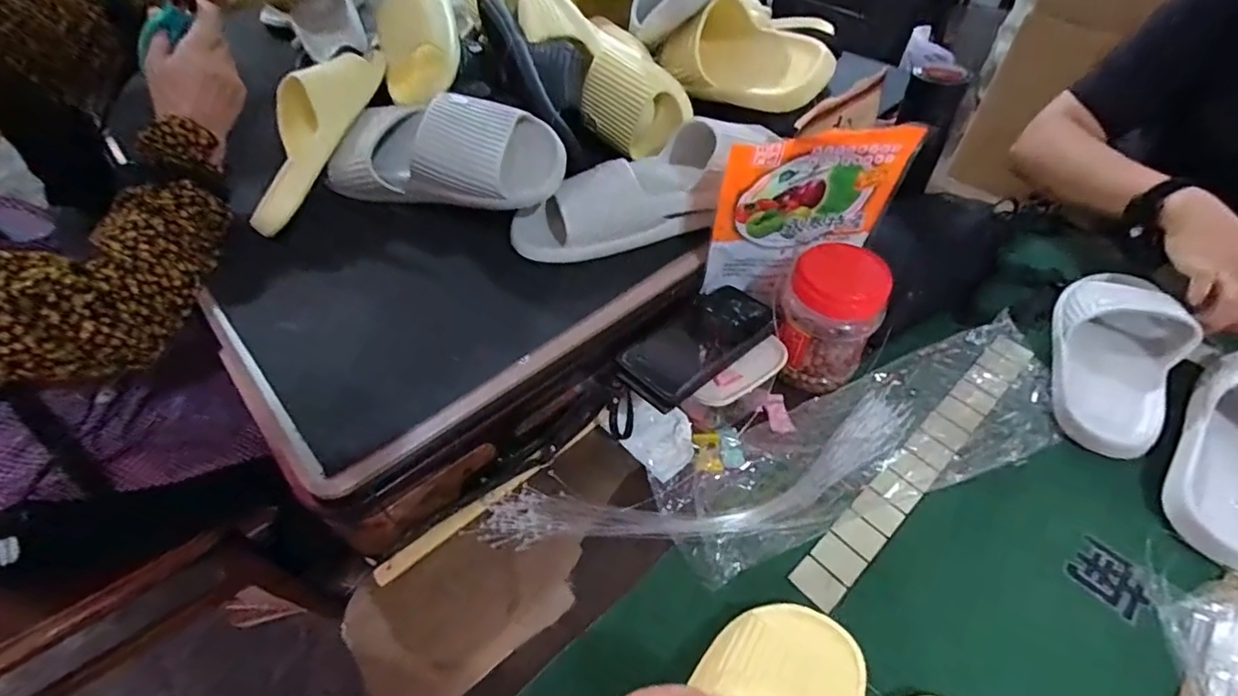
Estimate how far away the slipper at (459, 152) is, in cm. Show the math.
Edges: (335, 152), (566, 168)
True span parallel to the image plane ≈ 24.2 cm
Span in the image = sqrt((566 - 335)^2 + (168 - 152)^2) = 232 px
Focal length ≈ 550 px
Depth = focal length * true span / span in the image = 550 * 24.2 / 232 = 57.4 cm
